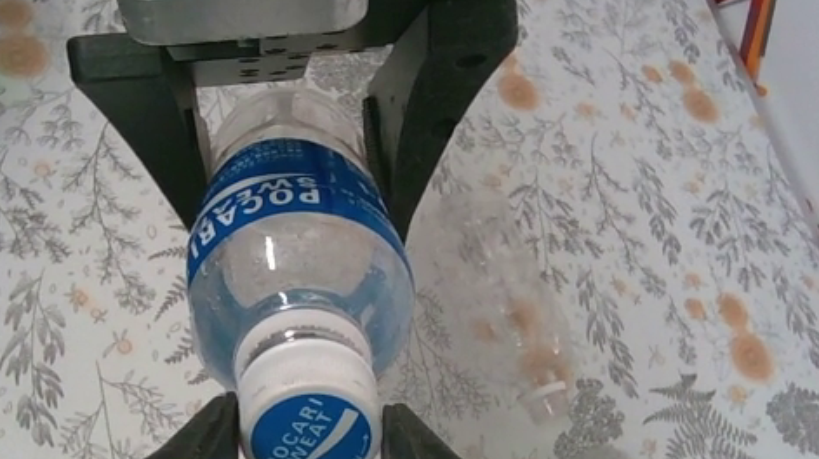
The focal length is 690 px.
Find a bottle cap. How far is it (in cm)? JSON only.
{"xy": [308, 402], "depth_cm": 13.5}
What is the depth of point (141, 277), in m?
0.440
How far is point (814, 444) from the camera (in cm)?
53.0
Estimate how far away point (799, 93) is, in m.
0.685
